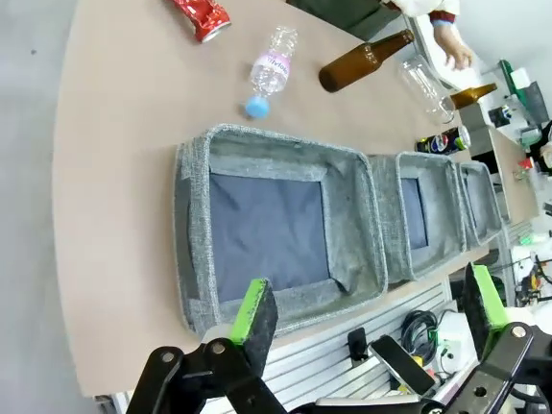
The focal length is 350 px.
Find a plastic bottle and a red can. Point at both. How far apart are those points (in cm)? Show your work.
Plastic bottle: pixel (270, 73), depth ≈ 48.2 cm
Red can: pixel (207, 15), depth ≈ 43.3 cm
Offset across the image ≈ 11.4 cm
Depth offset = 48.2 − 43.3 = 4.9 cm
Distance = √(offset across the image² + depth offset²) = √(11.4² + 4.9²) = 12.4 cm
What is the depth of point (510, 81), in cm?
181.2
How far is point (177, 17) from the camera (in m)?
0.446
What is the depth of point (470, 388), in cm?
6.6
